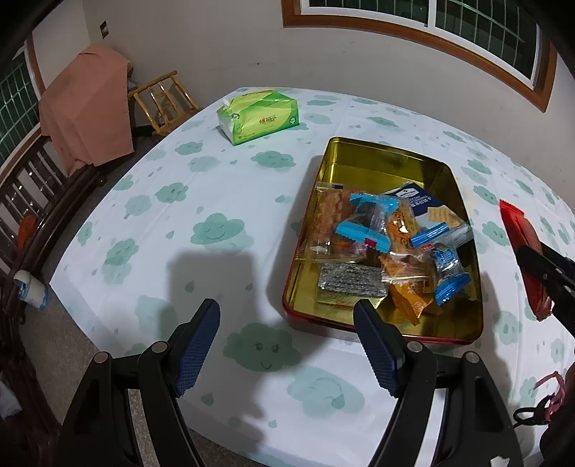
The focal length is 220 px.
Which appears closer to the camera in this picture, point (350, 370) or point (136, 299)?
point (350, 370)

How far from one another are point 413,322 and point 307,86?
1303mm

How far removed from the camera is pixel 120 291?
0.702ft

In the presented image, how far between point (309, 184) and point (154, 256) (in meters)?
0.22

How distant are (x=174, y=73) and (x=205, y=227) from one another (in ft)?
5.29

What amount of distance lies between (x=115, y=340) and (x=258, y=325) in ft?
0.57

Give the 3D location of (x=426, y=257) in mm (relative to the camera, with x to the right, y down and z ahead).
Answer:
(112, 11, 152)

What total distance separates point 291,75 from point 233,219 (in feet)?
3.92

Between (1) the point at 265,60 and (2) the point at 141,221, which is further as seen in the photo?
(1) the point at 265,60

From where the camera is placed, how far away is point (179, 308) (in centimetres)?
20.2

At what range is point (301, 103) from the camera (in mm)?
453

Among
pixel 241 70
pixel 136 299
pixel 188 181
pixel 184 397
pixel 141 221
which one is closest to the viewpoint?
pixel 184 397

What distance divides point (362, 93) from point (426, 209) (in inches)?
43.30

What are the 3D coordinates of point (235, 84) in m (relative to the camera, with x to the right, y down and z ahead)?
(-0.330, -1.040, 1.145)

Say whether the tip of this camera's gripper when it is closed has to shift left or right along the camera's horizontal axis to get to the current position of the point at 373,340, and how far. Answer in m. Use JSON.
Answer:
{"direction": "right", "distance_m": 0.037}

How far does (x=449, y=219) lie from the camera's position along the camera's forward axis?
0.18m

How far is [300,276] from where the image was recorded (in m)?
0.21

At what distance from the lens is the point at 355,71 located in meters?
0.85

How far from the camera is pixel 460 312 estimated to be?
161 mm

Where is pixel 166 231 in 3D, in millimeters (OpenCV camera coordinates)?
(-158, -17, 260)

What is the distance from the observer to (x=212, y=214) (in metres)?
0.27

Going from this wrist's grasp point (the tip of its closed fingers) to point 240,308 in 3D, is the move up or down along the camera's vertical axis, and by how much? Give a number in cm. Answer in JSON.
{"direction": "down", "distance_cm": 2.6}

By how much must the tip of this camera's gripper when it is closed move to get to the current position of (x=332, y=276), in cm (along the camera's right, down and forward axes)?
(3.7, -0.9, 4.1)

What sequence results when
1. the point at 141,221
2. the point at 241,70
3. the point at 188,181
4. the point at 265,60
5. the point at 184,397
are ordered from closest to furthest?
the point at 184,397 < the point at 141,221 < the point at 188,181 < the point at 265,60 < the point at 241,70

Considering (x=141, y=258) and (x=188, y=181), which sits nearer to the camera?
(x=141, y=258)

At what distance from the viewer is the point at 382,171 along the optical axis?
0.931 feet

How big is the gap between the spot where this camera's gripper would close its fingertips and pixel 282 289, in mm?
79
